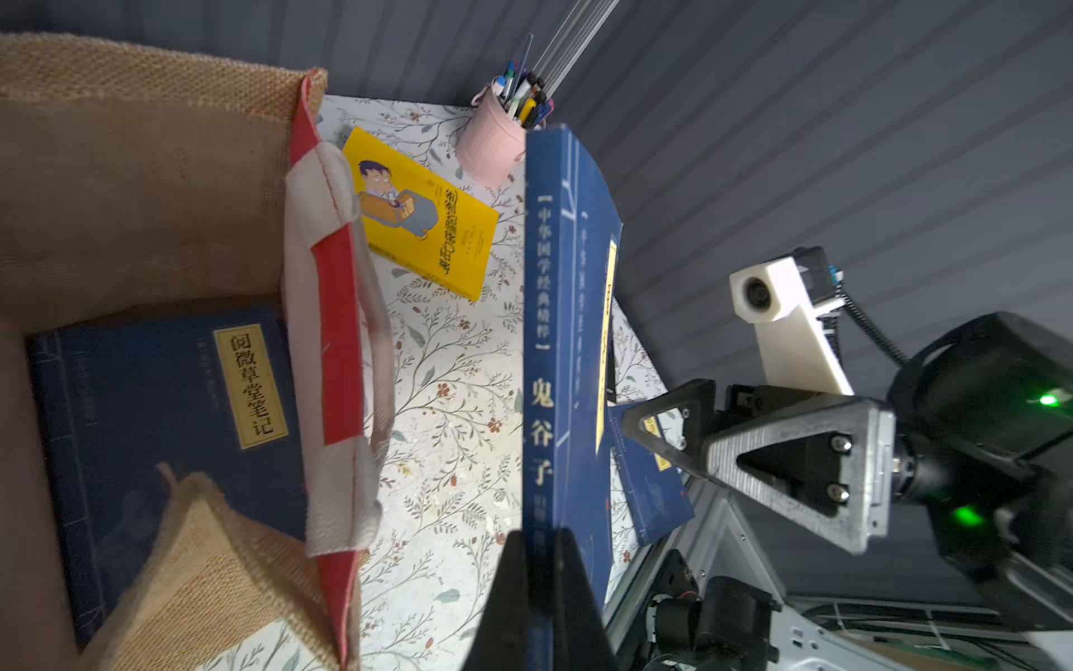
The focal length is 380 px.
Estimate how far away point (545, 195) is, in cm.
8.0
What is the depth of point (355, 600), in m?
0.137
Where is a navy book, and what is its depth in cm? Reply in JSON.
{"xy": [176, 392], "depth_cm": 27.4}
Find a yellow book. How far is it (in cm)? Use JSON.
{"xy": [430, 227], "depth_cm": 49.2}
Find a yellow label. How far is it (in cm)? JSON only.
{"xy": [240, 343], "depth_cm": 30.6}
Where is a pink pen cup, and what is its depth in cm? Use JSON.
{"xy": [489, 150], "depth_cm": 55.7}
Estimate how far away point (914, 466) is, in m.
0.210
